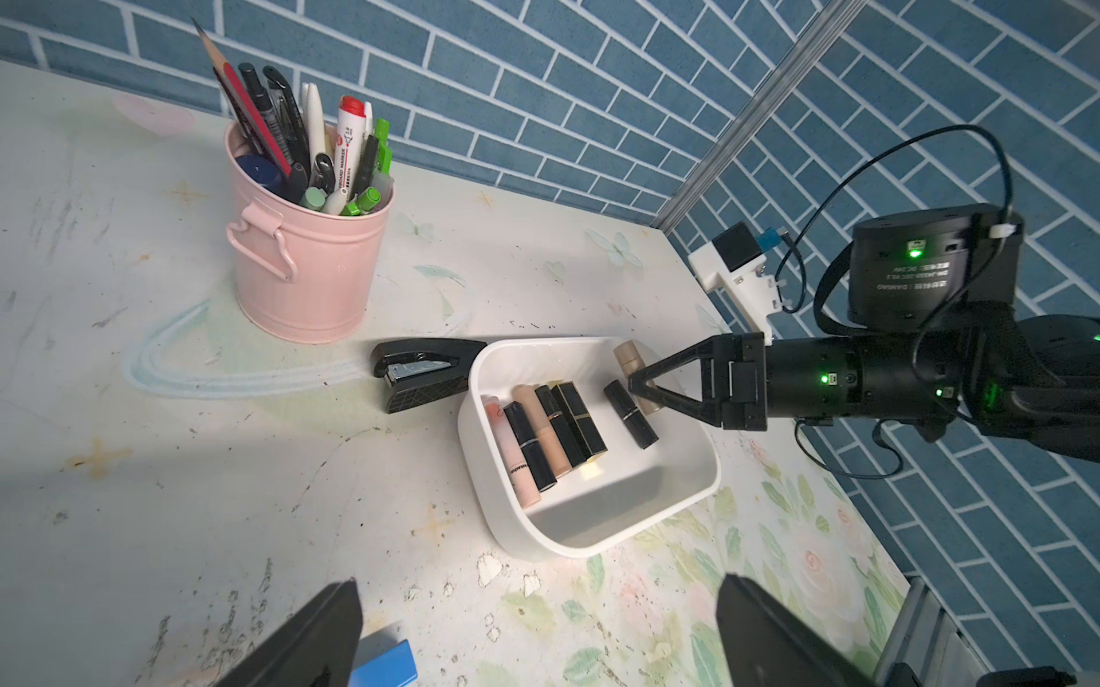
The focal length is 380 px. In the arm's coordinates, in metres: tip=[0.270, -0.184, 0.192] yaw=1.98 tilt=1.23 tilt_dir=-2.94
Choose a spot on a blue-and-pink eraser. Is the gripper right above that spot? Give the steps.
Blue-and-pink eraser: at (382, 663)
Where the gripper would land: (381, 658)
Error right in the picture ≈ 0.001 m
Error up in the picture ≈ -0.001 m
Picture right, in the arm's axes = (cos(yaw), sin(yaw)) = (cos(1.98), sin(1.98)) = (-0.398, 0.917)
Picture up, in the arm's axes = (-sin(yaw), cos(yaw)) = (-0.917, -0.398)
Move = error right · picture right + error up · picture up = 0.001 · (-0.398, 0.917) + (-0.001) · (-0.917, -0.398) = (0.001, 0.001) m
New position = tip + move = (0.270, -0.184) + (0.001, 0.001) = (0.271, -0.183) m
Distance to move = √(0.001² + 0.001²) = 0.001 m
Lined up (within 0.02 m)? 0.001 < 0.02, so yes
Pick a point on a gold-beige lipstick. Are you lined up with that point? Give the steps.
Gold-beige lipstick: at (629, 357)
Where the gripper would land: (381, 658)
Error right in the picture ≈ 0.155 m
Error up in the picture ≈ 0.217 m
Picture right, in the arm's axes = (cos(yaw), sin(yaw)) = (cos(1.98), sin(1.98)) = (-0.398, 0.917)
Picture up, in the arm's axes = (-sin(yaw), cos(yaw)) = (-0.917, -0.398)
Move = error right · picture right + error up · picture up = 0.155 · (-0.398, 0.917) + 0.217 · (-0.917, -0.398) = (-0.261, 0.056) m
New position = tip + move = (0.270, -0.184) + (-0.261, 0.056) = (0.009, -0.128) m
Distance to move = √((-0.261)² + 0.056²) = 0.267 m
Lined up (within 0.02 m)? 0.267 ≥ 0.02, so no
